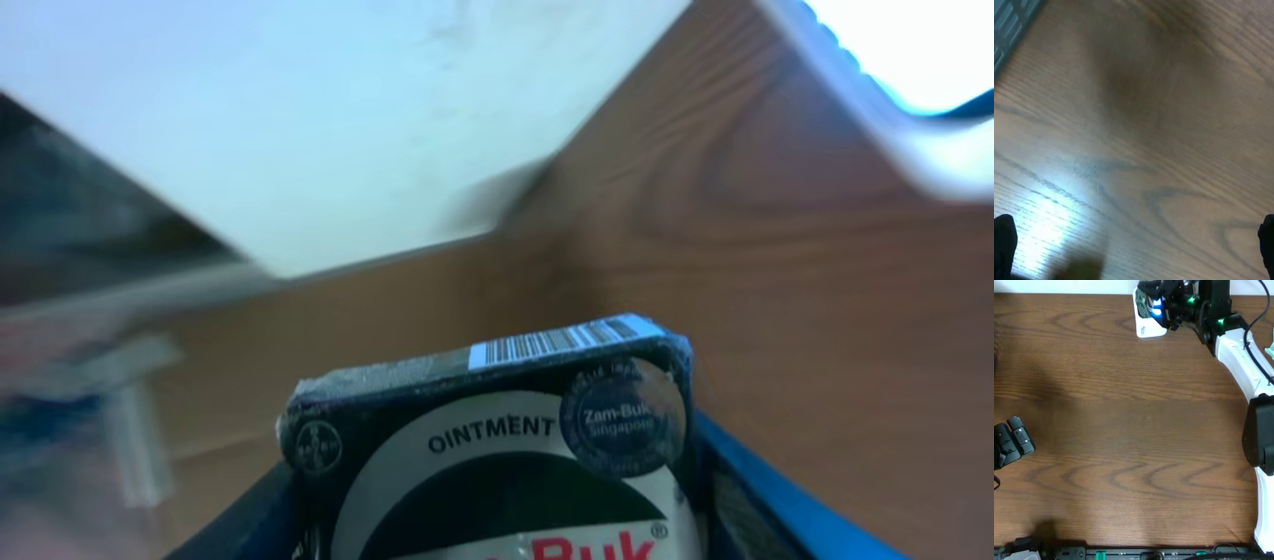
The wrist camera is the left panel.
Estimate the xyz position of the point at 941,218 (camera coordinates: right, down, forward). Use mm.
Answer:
(176, -23, 195)

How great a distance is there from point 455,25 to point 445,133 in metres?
0.13

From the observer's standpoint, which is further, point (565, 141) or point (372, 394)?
point (565, 141)

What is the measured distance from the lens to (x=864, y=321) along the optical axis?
236 millimetres

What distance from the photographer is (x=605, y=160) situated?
426mm

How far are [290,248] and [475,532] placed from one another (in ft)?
1.95

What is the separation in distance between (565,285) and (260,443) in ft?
1.80

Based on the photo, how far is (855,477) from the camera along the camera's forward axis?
26.1 cm

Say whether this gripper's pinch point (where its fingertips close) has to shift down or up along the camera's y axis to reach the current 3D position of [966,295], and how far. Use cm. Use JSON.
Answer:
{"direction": "up", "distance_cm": 2.8}

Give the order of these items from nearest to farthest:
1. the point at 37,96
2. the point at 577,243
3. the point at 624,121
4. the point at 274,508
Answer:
the point at 274,508
the point at 37,96
the point at 624,121
the point at 577,243

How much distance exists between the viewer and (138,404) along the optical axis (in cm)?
76.1

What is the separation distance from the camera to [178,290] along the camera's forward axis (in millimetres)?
795

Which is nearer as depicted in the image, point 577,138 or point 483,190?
point 577,138

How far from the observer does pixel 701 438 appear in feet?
0.24

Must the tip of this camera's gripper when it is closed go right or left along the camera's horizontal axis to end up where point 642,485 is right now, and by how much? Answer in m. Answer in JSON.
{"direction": "right", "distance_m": 0.020}

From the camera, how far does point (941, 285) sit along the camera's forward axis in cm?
20.1

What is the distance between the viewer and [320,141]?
0.34 metres

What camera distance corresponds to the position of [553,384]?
6.9 centimetres

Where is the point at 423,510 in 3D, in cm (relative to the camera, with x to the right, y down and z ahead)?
(-1.0, 3.2, 6.9)

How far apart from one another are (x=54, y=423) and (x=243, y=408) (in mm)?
256

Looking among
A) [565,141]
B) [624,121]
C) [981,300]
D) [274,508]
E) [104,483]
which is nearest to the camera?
[274,508]

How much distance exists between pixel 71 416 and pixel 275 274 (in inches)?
14.78

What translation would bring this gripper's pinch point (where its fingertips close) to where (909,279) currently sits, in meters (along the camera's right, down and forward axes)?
(0.177, -0.034, 0.117)

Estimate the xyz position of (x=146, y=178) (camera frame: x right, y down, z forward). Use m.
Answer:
(-0.225, -0.065, 0.325)

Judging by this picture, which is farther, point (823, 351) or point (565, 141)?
point (565, 141)

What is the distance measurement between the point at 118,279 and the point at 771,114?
0.89m

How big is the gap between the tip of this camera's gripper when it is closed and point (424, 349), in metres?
0.77
